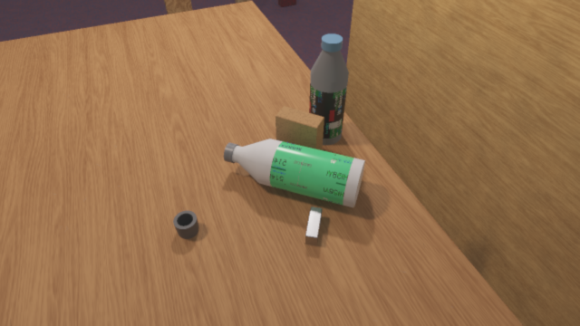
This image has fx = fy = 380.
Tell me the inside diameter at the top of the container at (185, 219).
2.2 cm
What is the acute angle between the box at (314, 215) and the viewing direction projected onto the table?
11°
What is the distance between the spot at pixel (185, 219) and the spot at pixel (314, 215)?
17.8 cm
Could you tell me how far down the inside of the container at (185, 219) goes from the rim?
1.9 cm
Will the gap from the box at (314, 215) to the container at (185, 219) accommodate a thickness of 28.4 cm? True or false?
false
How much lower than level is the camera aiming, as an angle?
45°
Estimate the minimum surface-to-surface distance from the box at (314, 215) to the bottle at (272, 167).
1.5 cm
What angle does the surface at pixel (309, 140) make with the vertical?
0°
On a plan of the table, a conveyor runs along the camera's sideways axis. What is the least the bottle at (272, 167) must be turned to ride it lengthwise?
19°
